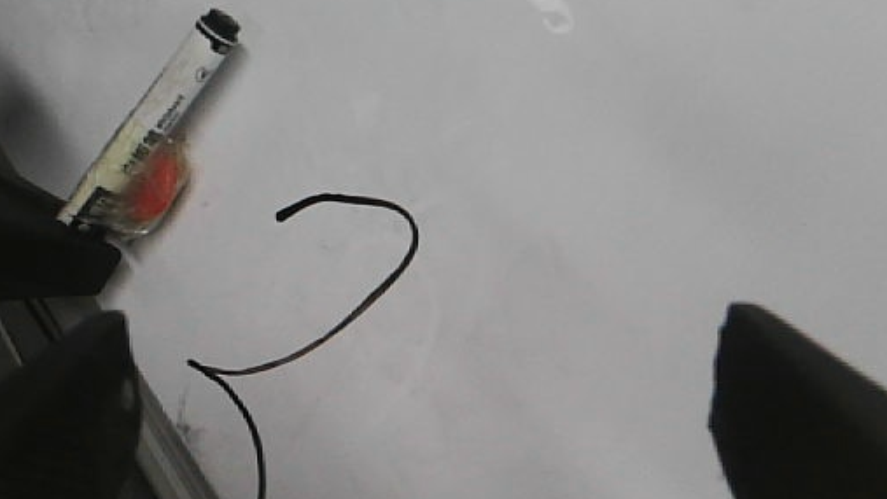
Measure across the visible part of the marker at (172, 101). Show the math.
Real size ≈ 9.6 cm
Endpoints: (90, 225), (230, 15)
Size in pixels = √((230 − 90)² + (225 − 15)²) = 252 px
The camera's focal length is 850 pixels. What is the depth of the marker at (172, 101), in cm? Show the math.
Depth = focal length × real size ÷ size in pixels = 850 × 9.6 ÷ 252 = 32.4 cm
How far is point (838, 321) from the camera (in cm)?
21.8
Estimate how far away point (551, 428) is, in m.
0.255
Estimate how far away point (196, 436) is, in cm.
32.4
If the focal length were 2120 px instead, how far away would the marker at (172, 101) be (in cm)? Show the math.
Depth = focal length × real size ÷ size in pixels = 2120 × 9.6 ÷ 252 = 80.8 cm
